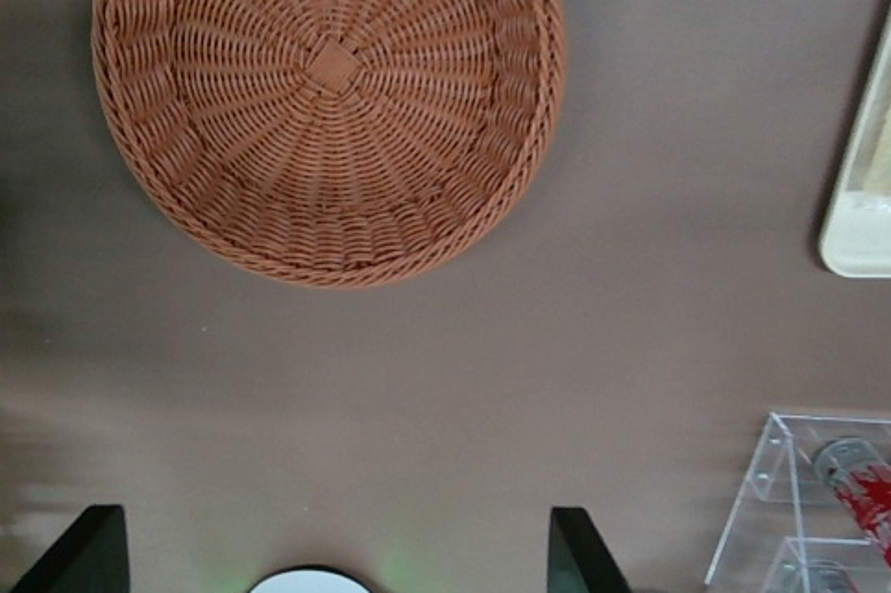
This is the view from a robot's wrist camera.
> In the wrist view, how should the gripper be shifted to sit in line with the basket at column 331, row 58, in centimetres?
Left: 3.0 cm; up: 15.2 cm
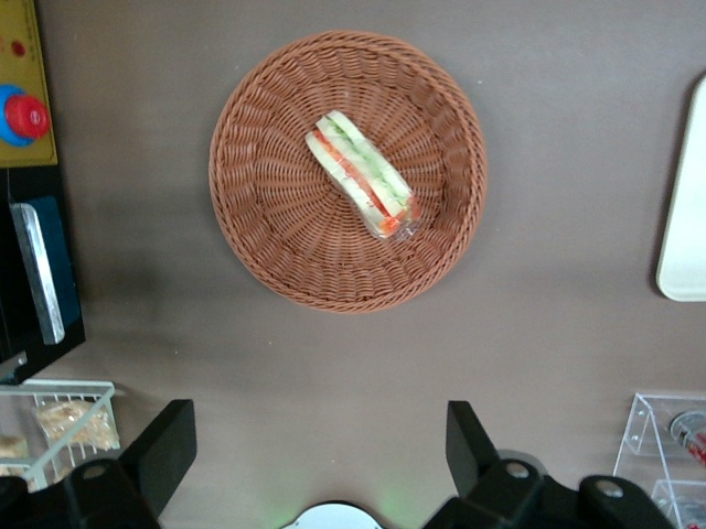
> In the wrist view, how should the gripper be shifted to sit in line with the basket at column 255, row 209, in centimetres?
Left: 10.5 cm; up: 6.6 cm
